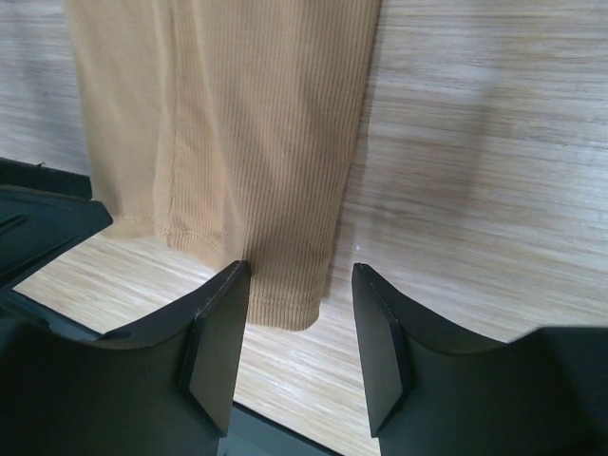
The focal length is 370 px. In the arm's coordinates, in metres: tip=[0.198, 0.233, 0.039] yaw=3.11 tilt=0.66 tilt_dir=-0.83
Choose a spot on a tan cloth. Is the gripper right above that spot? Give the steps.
Tan cloth: pixel (222, 104)
Where the gripper would land: (309, 262)
Gap right in the image ≈ -0.039 m
Gap up in the image ≈ 0.062 m
Image right, in the arm's axes = (cos(yaw), sin(yaw)) = (cos(3.11), sin(3.11)) = (-1.000, 0.032)
Image up, in the arm's axes = (-sin(yaw), cos(yaw)) = (-0.032, -1.000)
Move = gap right × image right + gap up × image up = -0.039 × (-1.000, 0.032) + 0.062 × (-0.032, -1.000) = (0.037, -0.063) m
New position = tip + move = (0.198, 0.233) + (0.037, -0.063) = (0.235, 0.170) m
Distance to move = √(0.037² + (-0.063)²) = 0.073 m
Lined up (within 0.02 m)? 0.073 ≥ 0.02, so no
